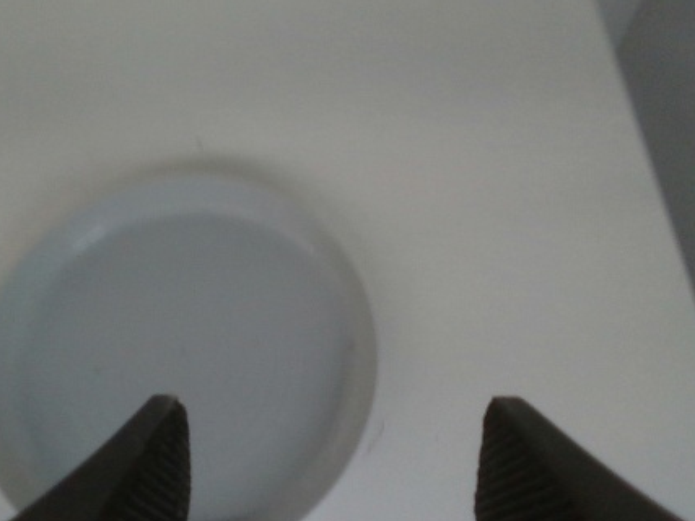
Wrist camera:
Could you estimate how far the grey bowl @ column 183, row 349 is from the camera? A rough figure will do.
It's about 353mm away.
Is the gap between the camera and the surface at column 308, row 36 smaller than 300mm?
No.
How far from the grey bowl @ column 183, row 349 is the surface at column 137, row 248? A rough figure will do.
My estimate is 59mm.
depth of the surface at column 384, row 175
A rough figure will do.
Approximately 383mm.
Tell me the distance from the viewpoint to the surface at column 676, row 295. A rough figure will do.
358mm, roughly.
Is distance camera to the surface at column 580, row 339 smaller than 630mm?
Yes.
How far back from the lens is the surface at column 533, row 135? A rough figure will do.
Approximately 389mm.
